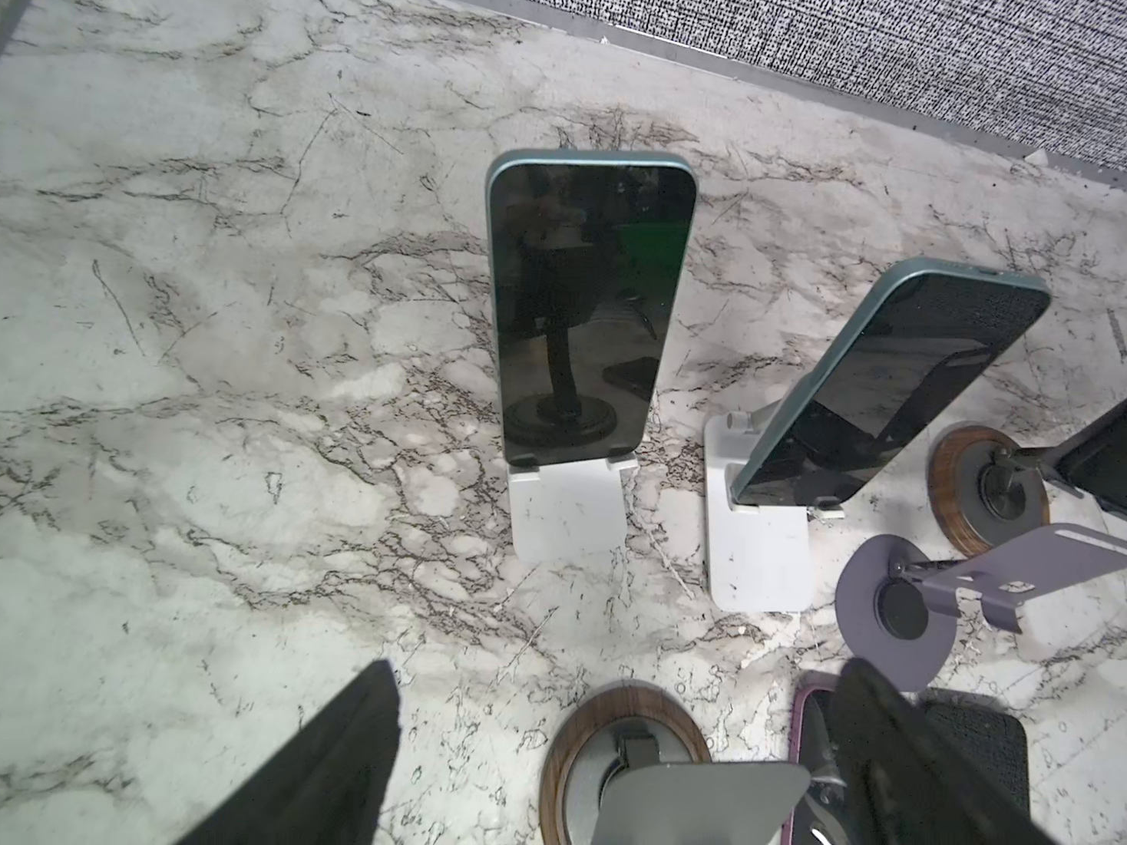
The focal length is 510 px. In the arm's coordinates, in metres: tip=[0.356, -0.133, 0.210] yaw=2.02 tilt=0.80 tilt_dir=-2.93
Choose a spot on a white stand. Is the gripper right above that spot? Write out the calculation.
White stand: at (570, 520)
Where the gripper would land: (526, 605)
Error right in the image ≈ 0.023 m
Error up in the image ≈ 0.042 m
Image right, in the arm's axes = (cos(yaw), sin(yaw)) = (cos(2.02), sin(2.02)) = (-0.434, 0.901)
Image up, in the arm's axes = (-sin(yaw), cos(yaw)) = (-0.901, -0.434)
Move = error right × image right + error up × image up = 0.023 × (-0.434, 0.901) + 0.042 × (-0.901, -0.434) = (-0.048, 0.002) m
New position = tip + move = (0.356, -0.133) + (-0.048, 0.002) = (0.308, -0.131) m
Length of the move = √((-0.048)² + 0.002²) = 0.048 m
Lined up (within 0.02 m)? 0.048 ≥ 0.02, so no
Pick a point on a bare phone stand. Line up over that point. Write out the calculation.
Bare phone stand: at (897, 609)
Where the gripper would land: (526, 605)
Error right in the image ≈ 0.228 m
Error up in the image ≈ -0.007 m
Image right, in the arm's axes = (cos(yaw), sin(yaw)) = (cos(2.02), sin(2.02)) = (-0.434, 0.901)
Image up, in the arm's axes = (-sin(yaw), cos(yaw)) = (-0.901, -0.434)
Move = error right × image right + error up × image up = 0.228 × (-0.434, 0.901) + (-0.007) × (-0.901, -0.434) = (-0.093, 0.208) m
New position = tip + move = (0.356, -0.133) + (-0.093, 0.208) = (0.263, 0.075) m
Length of the move = √((-0.093)² + 0.208²) = 0.228 m
Already lined up (within 0.02 m)? 0.228 ≥ 0.02, so no
